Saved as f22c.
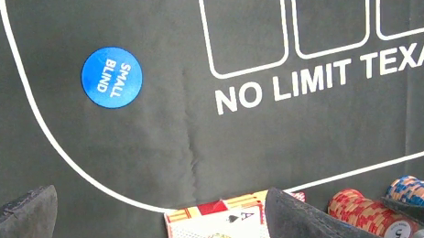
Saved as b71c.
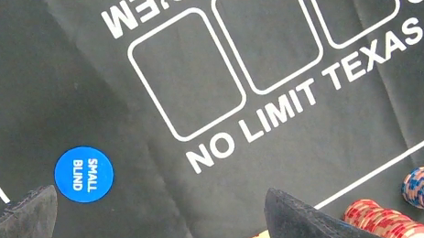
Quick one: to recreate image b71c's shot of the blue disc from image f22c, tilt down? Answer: No
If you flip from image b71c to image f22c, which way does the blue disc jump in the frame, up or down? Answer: Up
